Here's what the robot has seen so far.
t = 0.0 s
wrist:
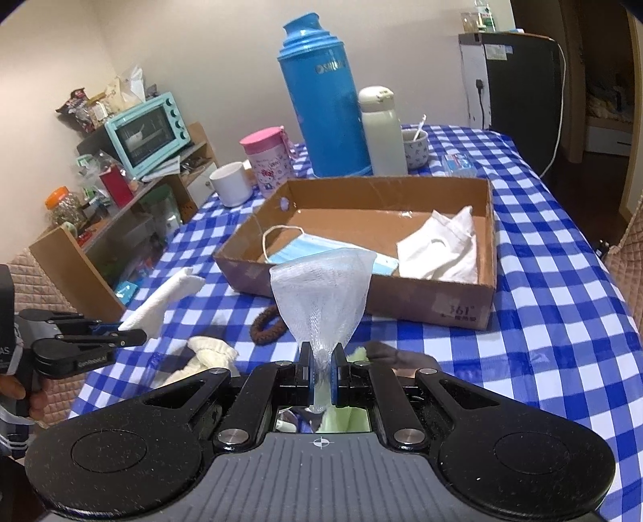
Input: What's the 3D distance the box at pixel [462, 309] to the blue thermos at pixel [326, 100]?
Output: 418 mm.
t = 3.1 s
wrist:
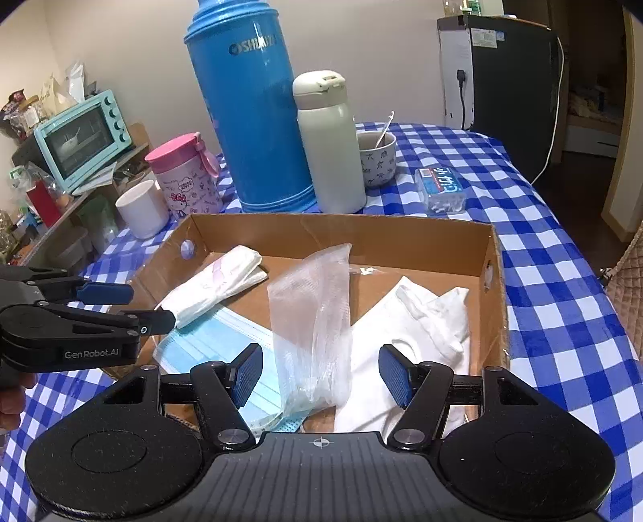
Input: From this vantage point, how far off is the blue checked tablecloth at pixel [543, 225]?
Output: 305 mm.
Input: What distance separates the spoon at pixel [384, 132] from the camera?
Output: 418 mm.
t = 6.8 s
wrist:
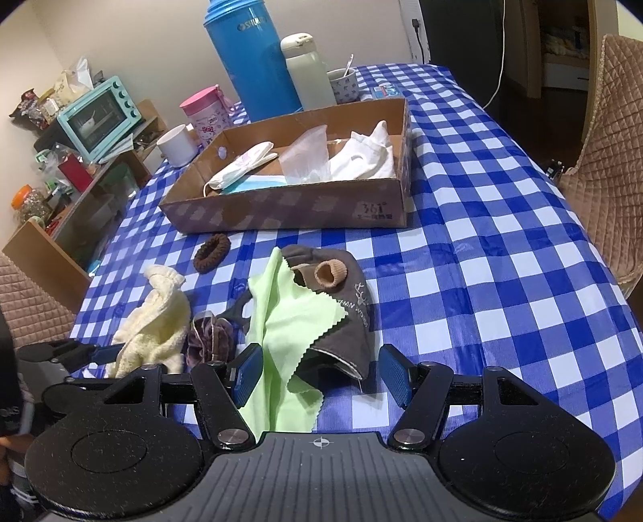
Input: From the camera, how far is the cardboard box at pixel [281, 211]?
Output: 336 mm.
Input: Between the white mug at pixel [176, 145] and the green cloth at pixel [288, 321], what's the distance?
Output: 590 mm.
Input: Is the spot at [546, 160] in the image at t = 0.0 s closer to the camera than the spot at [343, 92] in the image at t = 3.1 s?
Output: No.
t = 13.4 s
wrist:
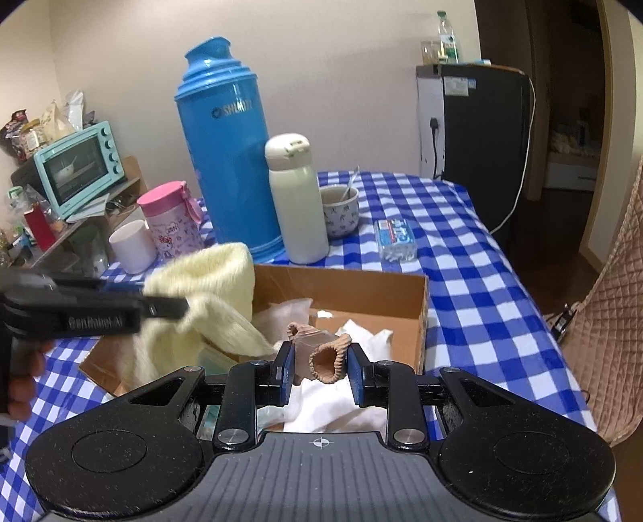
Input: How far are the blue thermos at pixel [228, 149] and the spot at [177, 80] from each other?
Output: 922 mm.
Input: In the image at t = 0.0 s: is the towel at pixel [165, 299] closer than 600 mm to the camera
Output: Yes.
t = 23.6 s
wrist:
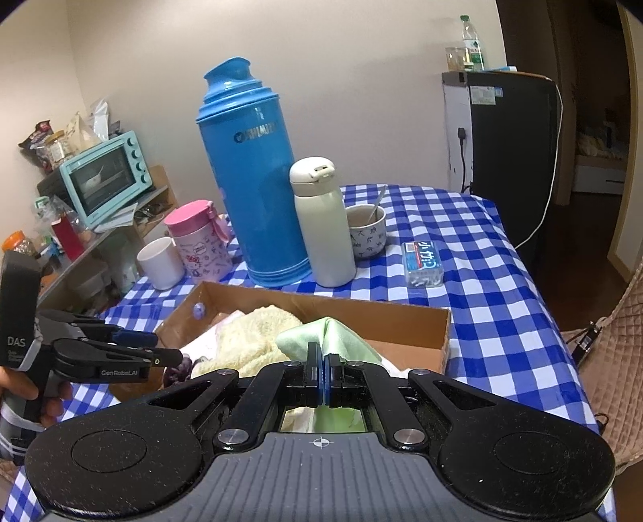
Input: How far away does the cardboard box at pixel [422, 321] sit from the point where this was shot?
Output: 304 mm.
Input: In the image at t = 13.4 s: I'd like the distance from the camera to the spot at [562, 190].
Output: 2198 mm.
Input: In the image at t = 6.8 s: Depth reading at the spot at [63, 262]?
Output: 705 mm.
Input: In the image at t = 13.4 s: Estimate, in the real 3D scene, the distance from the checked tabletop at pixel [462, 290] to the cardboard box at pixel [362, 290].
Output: 142 mm.
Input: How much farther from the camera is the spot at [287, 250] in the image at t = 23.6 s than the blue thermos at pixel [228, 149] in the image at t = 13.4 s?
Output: 91 mm.
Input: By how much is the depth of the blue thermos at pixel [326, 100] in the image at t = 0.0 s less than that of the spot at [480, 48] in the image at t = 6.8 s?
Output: 198 mm.
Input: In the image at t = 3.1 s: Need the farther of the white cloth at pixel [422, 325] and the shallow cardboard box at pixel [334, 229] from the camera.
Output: The shallow cardboard box.
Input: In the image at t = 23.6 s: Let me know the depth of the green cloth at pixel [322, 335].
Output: 136 mm.
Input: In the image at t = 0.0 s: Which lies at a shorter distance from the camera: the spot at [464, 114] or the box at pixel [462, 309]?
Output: The box at pixel [462, 309].
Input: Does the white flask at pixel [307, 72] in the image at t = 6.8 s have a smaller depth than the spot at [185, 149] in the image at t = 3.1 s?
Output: No.
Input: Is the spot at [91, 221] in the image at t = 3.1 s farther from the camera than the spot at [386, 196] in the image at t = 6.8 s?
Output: Yes.
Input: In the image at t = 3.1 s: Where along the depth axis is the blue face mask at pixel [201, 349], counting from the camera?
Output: 270 mm.
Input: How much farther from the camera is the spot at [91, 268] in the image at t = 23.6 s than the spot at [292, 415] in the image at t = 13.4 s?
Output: 765 mm.
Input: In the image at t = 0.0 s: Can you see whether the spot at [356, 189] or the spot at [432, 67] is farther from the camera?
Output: The spot at [432, 67].
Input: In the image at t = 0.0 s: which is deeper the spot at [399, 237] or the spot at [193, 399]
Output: The spot at [399, 237].
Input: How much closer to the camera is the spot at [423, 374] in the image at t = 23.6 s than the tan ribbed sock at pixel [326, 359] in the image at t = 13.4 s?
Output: 47 mm.
